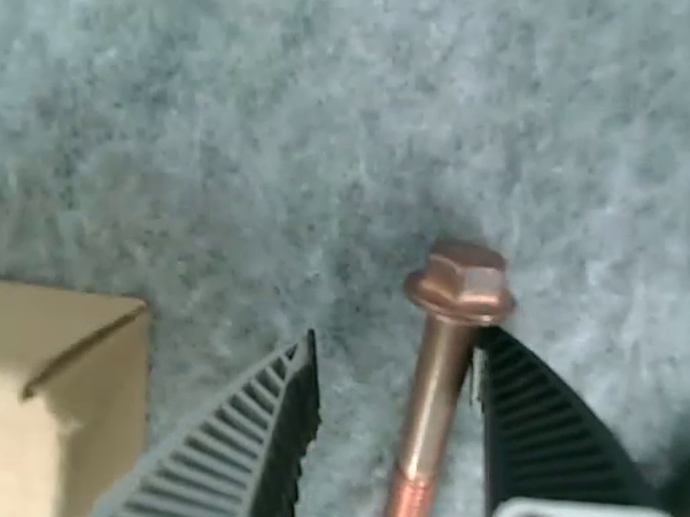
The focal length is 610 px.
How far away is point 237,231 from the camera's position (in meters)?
0.12

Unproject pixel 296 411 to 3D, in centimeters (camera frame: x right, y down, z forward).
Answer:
(-0.8, 2.7, 10.7)

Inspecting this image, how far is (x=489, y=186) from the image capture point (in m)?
0.11

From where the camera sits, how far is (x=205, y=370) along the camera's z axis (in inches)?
5.31

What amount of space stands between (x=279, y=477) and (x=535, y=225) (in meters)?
0.07

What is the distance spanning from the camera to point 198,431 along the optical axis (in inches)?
3.67

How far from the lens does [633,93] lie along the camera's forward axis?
0.11 m

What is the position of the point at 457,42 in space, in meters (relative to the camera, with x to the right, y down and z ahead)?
(0.020, -0.038, 0.105)

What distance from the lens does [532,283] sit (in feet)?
0.40

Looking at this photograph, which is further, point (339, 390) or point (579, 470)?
point (339, 390)

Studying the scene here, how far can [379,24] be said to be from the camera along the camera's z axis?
0.346 ft

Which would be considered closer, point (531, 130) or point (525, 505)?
point (525, 505)

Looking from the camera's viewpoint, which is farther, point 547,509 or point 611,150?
point 611,150

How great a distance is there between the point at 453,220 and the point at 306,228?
0.095ft

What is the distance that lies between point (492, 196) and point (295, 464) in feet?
0.20

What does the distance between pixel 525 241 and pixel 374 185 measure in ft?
0.10

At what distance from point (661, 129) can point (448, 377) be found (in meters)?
0.06

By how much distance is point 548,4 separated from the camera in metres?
0.10

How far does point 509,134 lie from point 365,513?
0.10 metres

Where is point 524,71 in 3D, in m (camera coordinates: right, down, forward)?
(0.031, -0.033, 0.106)

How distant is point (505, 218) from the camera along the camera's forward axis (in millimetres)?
116
